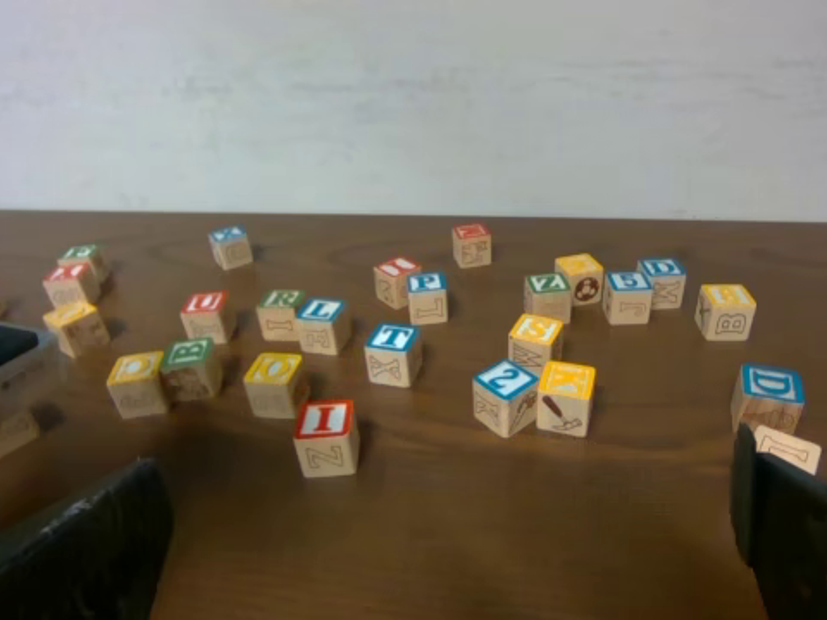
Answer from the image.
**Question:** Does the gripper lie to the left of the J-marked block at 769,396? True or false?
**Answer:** True

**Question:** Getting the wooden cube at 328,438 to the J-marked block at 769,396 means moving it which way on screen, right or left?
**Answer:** Right

